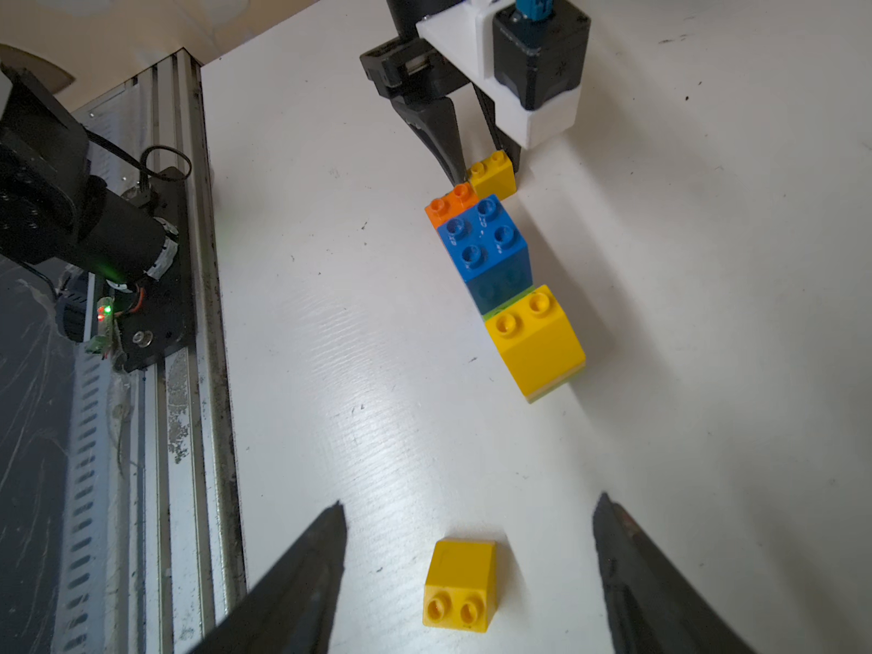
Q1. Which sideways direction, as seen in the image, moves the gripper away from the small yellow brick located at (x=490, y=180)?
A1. left

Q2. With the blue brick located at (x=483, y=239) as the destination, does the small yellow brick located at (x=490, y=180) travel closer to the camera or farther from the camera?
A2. closer

